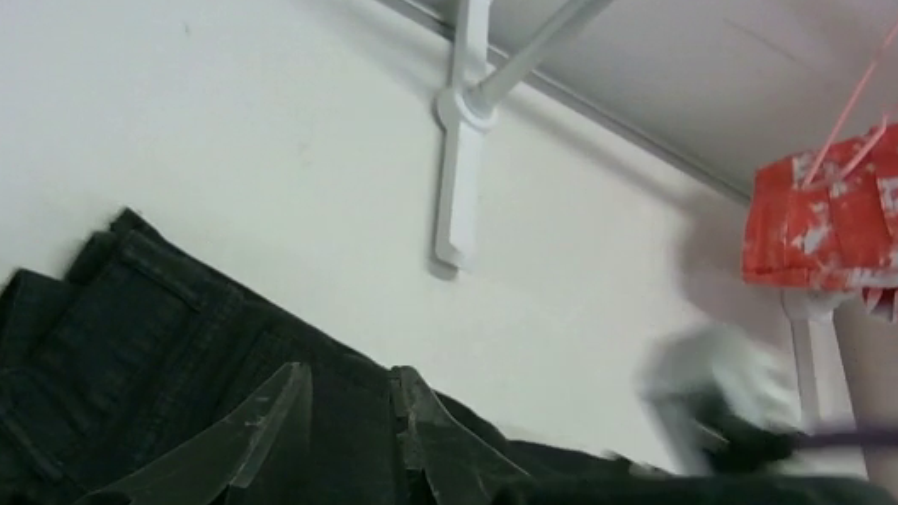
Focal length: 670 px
- Align with the dark fabric at (90, 369): left or right?
- Left
- I want to know how far the dark fabric at (90, 369) is from the camera.
- 40.1 centimetres
